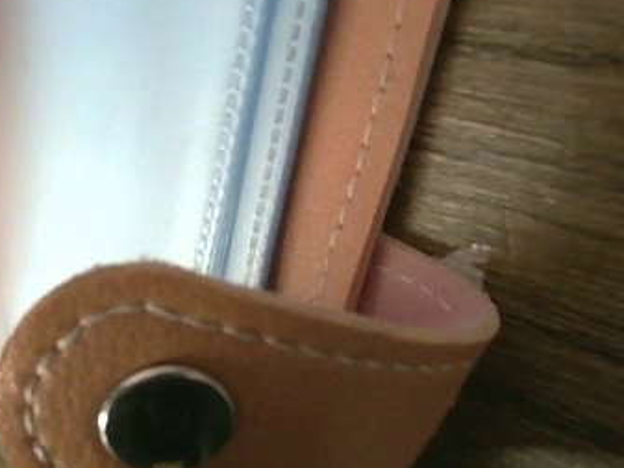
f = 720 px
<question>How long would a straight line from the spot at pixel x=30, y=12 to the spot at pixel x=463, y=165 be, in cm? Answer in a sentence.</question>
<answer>Going straight from the spot at pixel x=30, y=12 to the spot at pixel x=463, y=165 covers 6 centimetres.</answer>
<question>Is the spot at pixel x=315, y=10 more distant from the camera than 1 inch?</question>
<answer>Yes.</answer>
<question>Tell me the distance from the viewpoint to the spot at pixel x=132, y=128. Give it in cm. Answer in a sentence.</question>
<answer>Seen from the camera, the spot at pixel x=132, y=128 lies at a depth of 8 centimetres.</answer>
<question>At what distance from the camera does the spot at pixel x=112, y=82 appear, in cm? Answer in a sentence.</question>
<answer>From where the picture was taken, the spot at pixel x=112, y=82 is about 8 centimetres away.</answer>
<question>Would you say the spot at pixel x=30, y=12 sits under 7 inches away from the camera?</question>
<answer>Yes.</answer>
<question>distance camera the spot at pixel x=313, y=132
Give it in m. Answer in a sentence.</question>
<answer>Relative to the camera, the spot at pixel x=313, y=132 sits at a depth of 0.07 metres.</answer>
